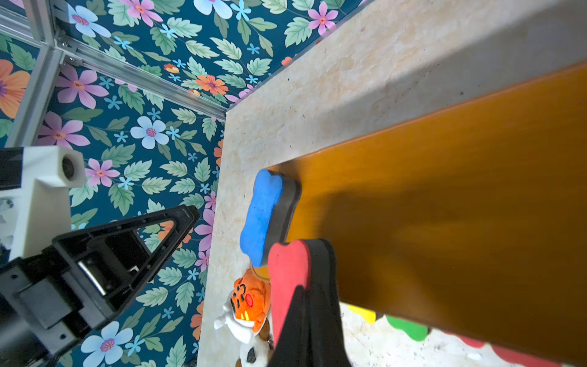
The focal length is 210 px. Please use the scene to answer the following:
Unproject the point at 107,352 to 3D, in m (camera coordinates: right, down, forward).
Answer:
(-0.474, 0.392, 0.498)

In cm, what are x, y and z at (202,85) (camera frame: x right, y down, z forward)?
(-30.6, -26.7, 62.8)

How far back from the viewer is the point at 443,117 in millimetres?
103

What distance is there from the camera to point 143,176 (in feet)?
1.934

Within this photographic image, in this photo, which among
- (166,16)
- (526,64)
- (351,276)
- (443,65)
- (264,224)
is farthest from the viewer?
(166,16)

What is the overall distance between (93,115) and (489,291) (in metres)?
0.786

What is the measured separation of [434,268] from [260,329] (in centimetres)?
36.8

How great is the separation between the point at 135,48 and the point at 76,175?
494mm

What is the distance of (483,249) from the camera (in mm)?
85

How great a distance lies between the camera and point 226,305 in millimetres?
359

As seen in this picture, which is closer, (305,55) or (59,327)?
(59,327)

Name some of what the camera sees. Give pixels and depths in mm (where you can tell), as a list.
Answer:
- shelf (445, 190): 97 mm
- red eraser (288, 263)

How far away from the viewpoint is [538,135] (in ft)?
0.258

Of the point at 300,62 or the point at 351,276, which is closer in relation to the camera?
the point at 351,276

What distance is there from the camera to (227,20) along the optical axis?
427 millimetres

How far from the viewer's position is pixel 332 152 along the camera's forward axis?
0.151 metres

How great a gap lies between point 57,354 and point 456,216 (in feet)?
0.800

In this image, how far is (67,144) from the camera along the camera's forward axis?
49.1 centimetres
